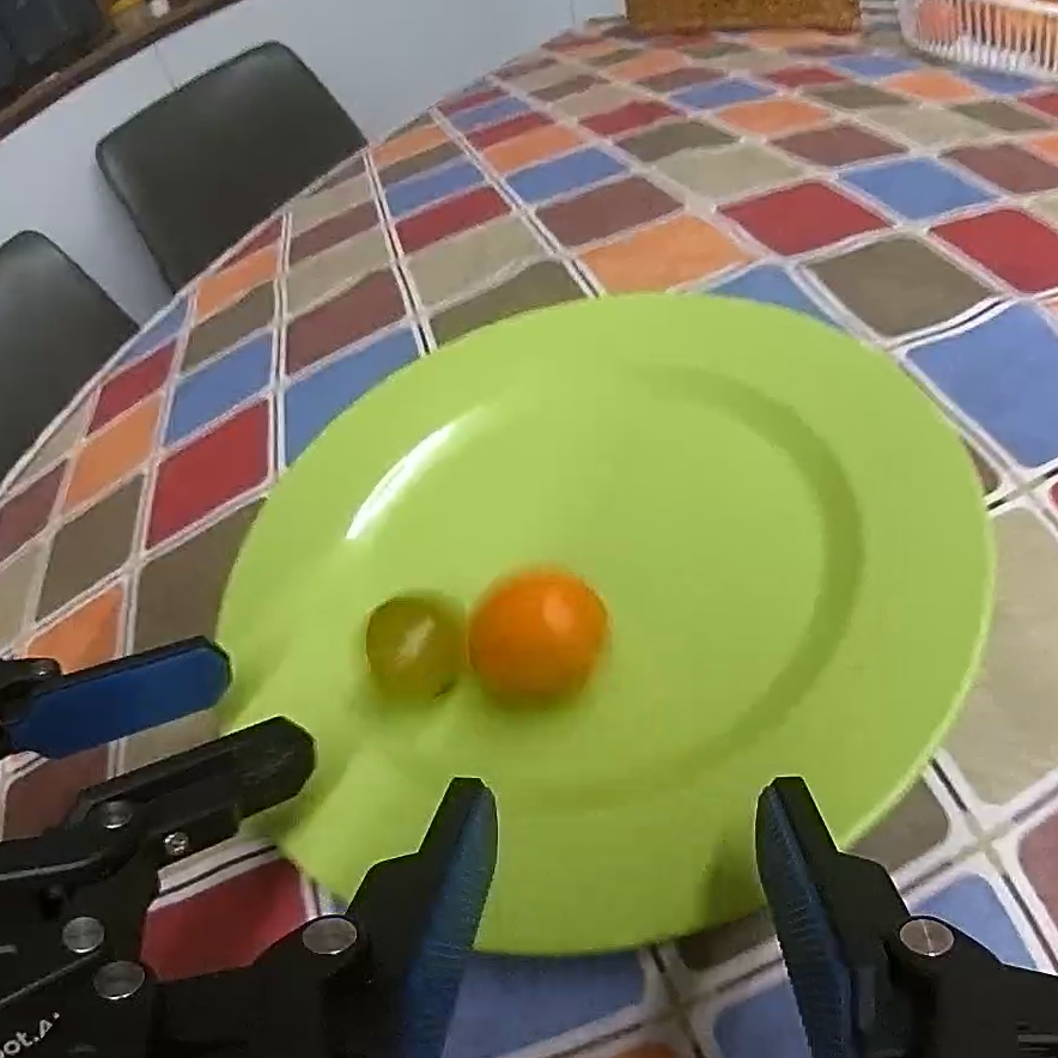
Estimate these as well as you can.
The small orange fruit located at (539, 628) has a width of 3 centimeters.
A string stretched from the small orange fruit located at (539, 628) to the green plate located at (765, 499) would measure 8 centimeters.
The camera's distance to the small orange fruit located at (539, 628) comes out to 17 centimeters.
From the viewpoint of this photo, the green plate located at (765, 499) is 21 centimeters away.
